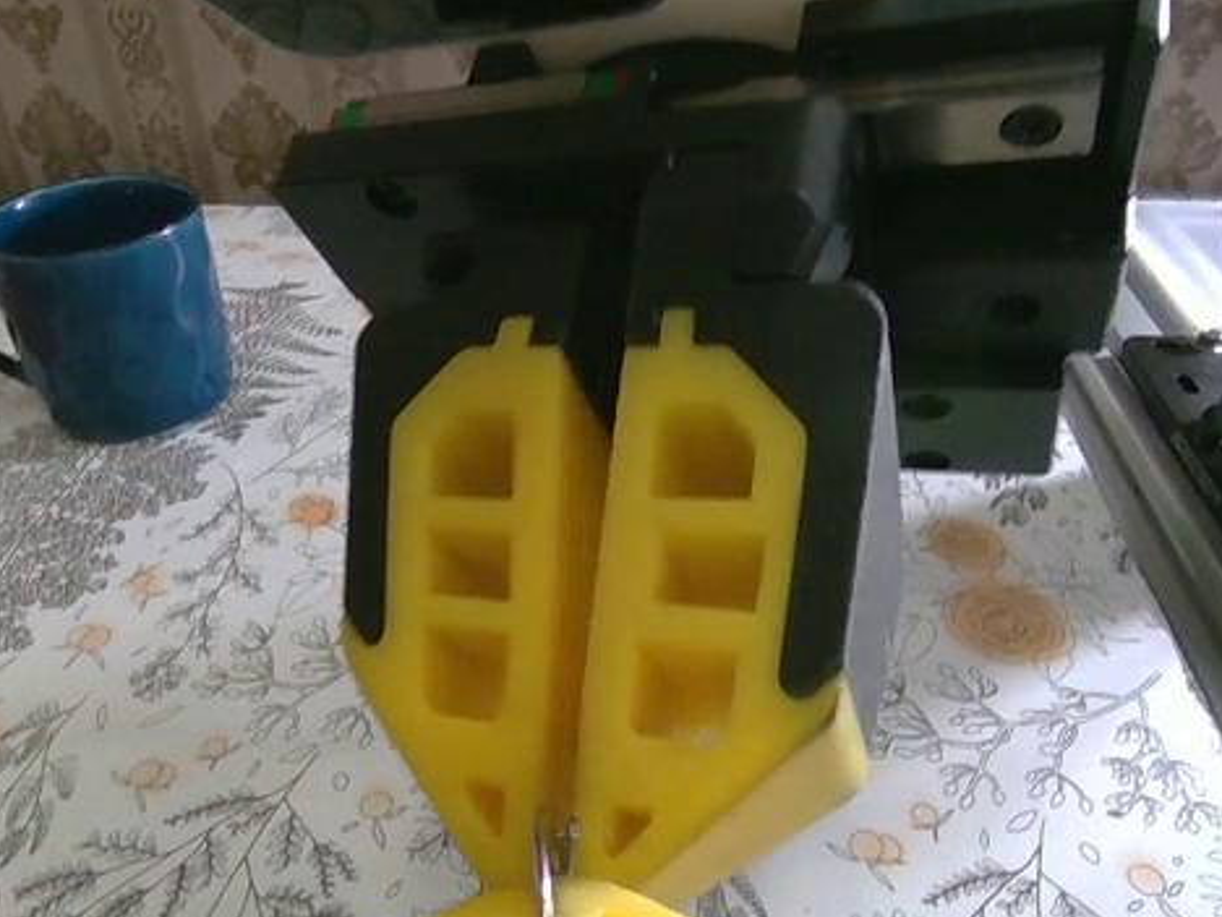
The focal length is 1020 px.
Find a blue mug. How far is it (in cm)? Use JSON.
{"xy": [95, 262], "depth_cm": 37.4}
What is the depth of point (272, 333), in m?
0.51
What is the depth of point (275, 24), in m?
0.10
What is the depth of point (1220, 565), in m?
0.35
